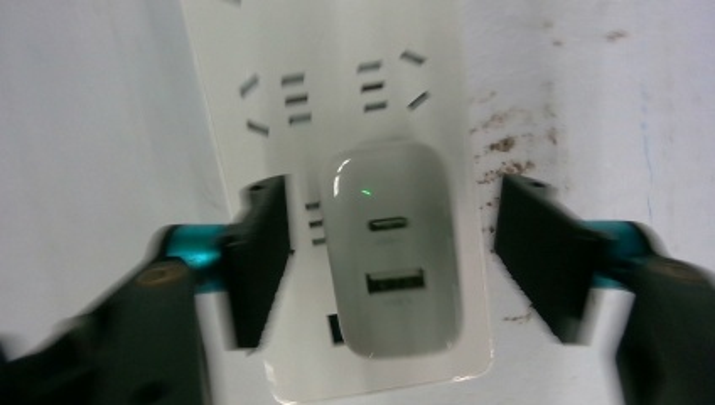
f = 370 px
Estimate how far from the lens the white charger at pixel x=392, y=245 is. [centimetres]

around 11.9 cm

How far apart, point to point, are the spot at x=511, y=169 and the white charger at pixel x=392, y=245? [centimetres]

around 6.9 cm

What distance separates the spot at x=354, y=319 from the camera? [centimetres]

around 12.5 cm

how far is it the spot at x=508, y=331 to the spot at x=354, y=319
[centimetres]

around 8.3 cm

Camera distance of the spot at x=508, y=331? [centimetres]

around 16.7 cm

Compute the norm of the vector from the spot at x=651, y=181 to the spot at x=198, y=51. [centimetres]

around 18.5 cm

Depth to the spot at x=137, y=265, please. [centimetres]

around 15.8 cm

